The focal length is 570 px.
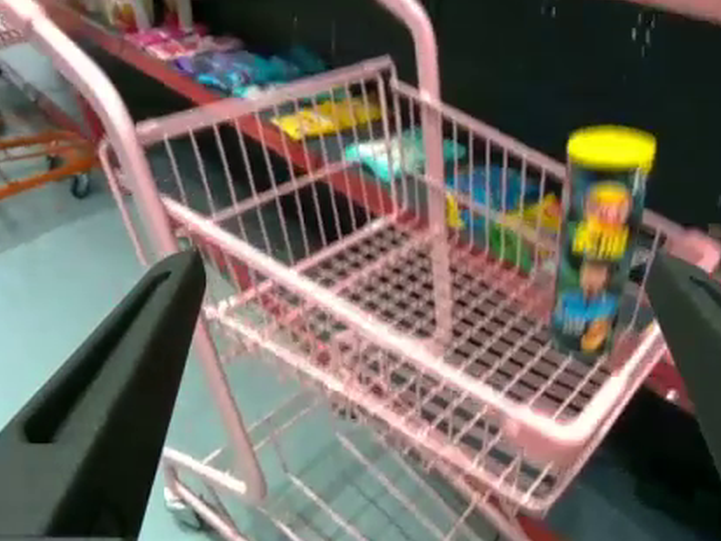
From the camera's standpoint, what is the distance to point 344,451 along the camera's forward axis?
109.4cm

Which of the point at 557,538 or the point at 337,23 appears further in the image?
the point at 337,23

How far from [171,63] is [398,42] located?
0.559 m

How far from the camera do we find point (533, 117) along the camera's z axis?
101.9 centimetres

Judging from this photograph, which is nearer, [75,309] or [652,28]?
[652,28]

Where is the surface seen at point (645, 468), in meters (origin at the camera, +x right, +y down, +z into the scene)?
(0.507, 0.353, 0.970)

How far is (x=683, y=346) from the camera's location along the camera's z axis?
0.369 feet

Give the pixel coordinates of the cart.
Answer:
(596, 416)

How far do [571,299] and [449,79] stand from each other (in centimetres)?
71.9

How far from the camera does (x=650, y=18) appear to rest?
2.688ft

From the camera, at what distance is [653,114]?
2.838ft

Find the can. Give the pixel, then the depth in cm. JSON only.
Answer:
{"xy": [603, 243], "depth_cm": 47.8}

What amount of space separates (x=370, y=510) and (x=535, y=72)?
0.821 metres

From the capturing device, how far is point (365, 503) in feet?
3.307

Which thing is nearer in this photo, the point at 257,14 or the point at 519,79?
the point at 519,79

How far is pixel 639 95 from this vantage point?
871 millimetres

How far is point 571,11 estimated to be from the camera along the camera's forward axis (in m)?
0.900

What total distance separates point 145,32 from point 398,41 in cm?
75.8

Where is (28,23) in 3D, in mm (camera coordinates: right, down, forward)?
(-262, -195, 470)
